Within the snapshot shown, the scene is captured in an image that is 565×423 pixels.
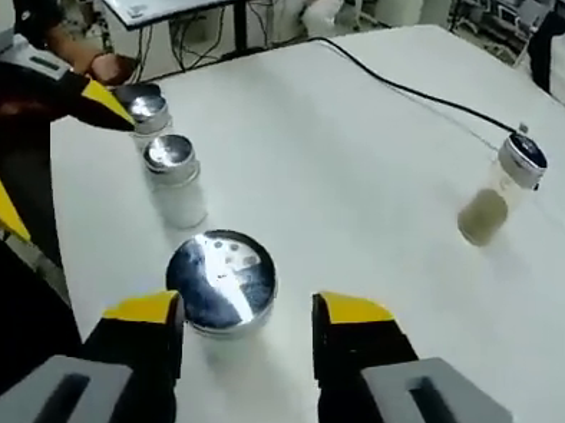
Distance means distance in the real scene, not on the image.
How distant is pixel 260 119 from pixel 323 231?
0.194 meters

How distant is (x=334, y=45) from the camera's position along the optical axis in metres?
0.558

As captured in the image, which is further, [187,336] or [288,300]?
[288,300]

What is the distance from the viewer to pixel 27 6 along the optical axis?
0.464 metres

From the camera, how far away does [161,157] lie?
8.96 inches

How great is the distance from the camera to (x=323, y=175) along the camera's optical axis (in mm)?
349

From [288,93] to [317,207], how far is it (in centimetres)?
22.4

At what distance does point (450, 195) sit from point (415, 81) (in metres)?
0.302

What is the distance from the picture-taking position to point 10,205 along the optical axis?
111mm

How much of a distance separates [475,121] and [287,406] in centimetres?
52.6

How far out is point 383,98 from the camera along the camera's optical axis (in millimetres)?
466

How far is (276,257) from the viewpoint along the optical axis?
0.923 feet

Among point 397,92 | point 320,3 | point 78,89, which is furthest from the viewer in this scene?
point 320,3

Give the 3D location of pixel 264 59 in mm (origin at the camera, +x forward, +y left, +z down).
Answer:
(525, 30, -290)

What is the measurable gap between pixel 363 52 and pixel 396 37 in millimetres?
193

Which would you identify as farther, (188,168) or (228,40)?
(228,40)

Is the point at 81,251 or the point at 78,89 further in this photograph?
the point at 81,251

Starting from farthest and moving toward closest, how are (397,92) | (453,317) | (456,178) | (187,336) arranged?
1. (397,92)
2. (456,178)
3. (453,317)
4. (187,336)

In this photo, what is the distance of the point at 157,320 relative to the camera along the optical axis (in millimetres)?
84

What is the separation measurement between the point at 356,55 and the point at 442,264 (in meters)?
0.479

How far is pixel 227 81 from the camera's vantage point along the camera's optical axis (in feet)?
1.536

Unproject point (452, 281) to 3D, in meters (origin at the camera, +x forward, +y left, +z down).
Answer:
(0.272, -0.175, 0.078)

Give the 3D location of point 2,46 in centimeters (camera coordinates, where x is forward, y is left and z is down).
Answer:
(11.8, 19.7, -10.7)
